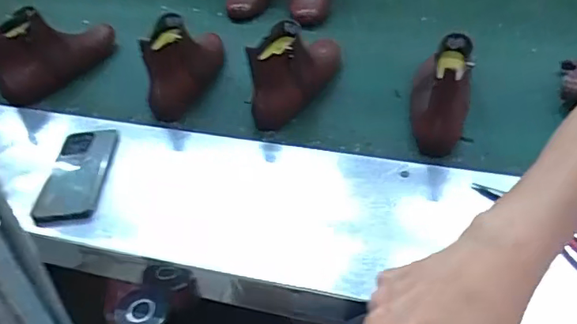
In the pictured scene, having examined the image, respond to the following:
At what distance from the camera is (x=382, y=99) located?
86.8 cm

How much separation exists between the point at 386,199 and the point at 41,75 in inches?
24.90

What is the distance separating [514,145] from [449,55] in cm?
17.8

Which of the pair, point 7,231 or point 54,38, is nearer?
point 7,231

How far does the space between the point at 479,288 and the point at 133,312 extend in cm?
46.6

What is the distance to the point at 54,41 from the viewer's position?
0.936m

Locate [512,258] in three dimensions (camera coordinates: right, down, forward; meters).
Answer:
(0.118, 0.051, 0.278)

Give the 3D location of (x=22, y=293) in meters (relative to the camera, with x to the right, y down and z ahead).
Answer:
(-0.246, 0.121, 0.507)

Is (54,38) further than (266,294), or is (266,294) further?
(54,38)

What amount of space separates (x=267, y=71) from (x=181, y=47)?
175 millimetres

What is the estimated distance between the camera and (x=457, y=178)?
0.676 meters

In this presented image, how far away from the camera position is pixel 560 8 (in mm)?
1073

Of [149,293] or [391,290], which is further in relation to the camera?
[149,293]

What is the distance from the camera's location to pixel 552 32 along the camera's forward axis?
3.260ft

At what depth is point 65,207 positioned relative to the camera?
694 millimetres

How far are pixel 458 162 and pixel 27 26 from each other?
731 mm

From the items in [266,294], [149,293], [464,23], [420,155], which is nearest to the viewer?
[266,294]

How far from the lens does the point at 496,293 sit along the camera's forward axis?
27.2 centimetres

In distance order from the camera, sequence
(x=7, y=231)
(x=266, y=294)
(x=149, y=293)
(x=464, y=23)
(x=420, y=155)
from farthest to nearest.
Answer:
(x=464, y=23)
(x=420, y=155)
(x=149, y=293)
(x=266, y=294)
(x=7, y=231)

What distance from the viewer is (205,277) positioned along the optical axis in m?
0.630

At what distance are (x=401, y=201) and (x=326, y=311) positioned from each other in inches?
6.95

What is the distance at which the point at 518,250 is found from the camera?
0.279 m

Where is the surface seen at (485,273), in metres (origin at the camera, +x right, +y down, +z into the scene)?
(0.104, 0.059, 0.279)
